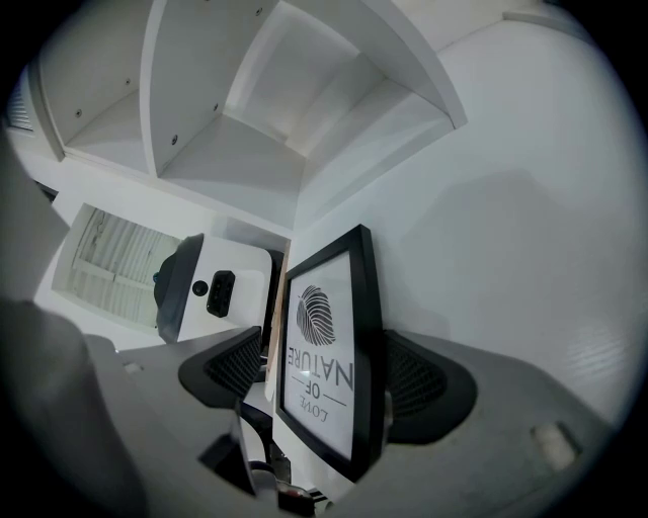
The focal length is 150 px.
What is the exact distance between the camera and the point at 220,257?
51.4cm

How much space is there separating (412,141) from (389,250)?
105 mm

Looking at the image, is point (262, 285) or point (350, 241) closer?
point (350, 241)

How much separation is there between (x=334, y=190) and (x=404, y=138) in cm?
10.1

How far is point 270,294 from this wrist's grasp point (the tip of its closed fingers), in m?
0.518

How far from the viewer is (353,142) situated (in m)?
0.184

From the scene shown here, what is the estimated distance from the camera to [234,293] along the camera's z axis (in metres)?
0.511

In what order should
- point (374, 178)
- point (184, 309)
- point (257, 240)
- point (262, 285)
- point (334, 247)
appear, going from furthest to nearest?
point (257, 240), point (262, 285), point (184, 309), point (374, 178), point (334, 247)

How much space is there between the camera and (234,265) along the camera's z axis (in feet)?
1.753

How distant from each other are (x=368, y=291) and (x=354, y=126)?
245mm

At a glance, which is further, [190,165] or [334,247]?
[190,165]

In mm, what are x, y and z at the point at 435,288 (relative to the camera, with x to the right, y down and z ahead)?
(72, 20, 81)

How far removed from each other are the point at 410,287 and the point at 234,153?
1.076ft

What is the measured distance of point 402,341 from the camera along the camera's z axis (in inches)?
2.73

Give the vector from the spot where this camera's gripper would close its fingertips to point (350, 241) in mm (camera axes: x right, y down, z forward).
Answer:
(30, -64, 9)

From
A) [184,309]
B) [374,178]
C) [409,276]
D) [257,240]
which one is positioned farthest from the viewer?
[257,240]

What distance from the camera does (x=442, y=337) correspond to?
6.9 cm

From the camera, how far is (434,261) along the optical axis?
86 mm

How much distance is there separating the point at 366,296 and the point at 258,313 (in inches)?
20.69

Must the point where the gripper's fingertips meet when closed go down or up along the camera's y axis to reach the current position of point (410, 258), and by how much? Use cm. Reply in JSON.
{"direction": "up", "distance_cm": 5.1}

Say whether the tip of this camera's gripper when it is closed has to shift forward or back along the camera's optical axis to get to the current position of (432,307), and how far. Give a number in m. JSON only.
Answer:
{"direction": "back", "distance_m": 0.027}

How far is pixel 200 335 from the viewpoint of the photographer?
40.2 cm

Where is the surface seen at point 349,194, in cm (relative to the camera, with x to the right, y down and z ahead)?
(3.5, -7.4, 17.6)

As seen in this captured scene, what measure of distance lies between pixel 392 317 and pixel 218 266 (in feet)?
1.909

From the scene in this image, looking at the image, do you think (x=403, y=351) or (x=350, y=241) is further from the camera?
(x=350, y=241)

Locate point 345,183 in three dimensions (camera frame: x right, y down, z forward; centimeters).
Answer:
(3.0, -8.8, 17.3)

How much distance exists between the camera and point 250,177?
0.234 metres
